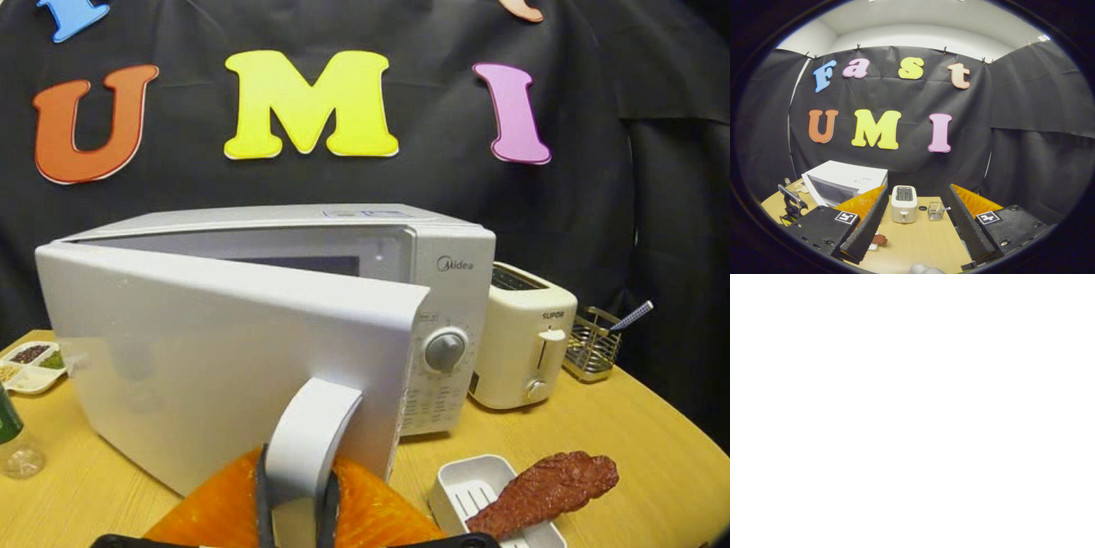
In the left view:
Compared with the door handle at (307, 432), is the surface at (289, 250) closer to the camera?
No
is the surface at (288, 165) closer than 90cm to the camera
Yes
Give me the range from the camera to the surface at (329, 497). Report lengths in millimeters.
Approx. 89mm
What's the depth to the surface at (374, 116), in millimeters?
Approx. 674mm
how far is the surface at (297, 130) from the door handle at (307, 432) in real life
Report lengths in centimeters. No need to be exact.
Approx. 68cm
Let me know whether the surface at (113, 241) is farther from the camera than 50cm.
No
